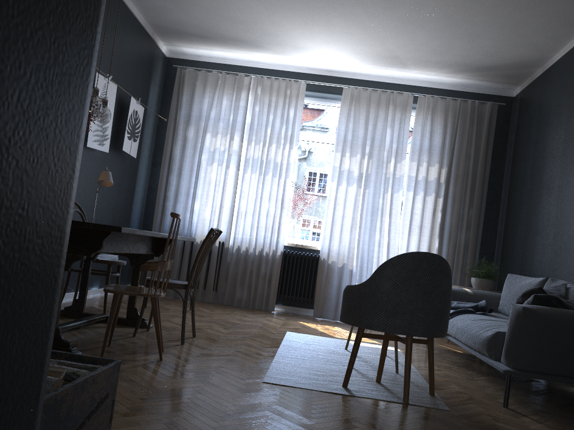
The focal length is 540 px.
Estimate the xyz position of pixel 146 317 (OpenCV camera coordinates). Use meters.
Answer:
(-1.21, 0.88, 4.61)

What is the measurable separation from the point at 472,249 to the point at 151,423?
4.95 m

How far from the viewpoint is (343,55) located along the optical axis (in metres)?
6.11

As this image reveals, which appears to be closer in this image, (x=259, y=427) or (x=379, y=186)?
(x=259, y=427)

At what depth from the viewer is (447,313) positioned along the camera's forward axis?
2.98 metres

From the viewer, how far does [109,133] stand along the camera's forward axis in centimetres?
519

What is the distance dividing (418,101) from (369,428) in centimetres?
483

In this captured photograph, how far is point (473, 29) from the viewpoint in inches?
198

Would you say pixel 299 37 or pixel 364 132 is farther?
pixel 364 132

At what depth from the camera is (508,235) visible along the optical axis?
19.7ft

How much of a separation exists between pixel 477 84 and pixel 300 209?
2.59 meters

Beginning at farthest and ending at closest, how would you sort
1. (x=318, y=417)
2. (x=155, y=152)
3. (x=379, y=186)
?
(x=155, y=152), (x=379, y=186), (x=318, y=417)

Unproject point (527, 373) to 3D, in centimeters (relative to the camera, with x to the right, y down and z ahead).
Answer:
(135, 89, 299)

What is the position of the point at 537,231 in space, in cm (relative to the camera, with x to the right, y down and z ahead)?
(243, 16, 519)

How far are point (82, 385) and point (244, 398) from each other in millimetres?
1301

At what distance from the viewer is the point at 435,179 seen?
6324 millimetres

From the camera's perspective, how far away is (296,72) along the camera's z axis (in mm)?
6713

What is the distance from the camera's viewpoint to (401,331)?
2.85 metres

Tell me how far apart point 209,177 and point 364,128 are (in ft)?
6.37

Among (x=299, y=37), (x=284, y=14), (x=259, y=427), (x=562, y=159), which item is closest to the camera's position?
(x=259, y=427)

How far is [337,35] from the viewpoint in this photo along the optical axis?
5.60 meters

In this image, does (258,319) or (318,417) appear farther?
(258,319)

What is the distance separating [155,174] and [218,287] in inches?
63.9
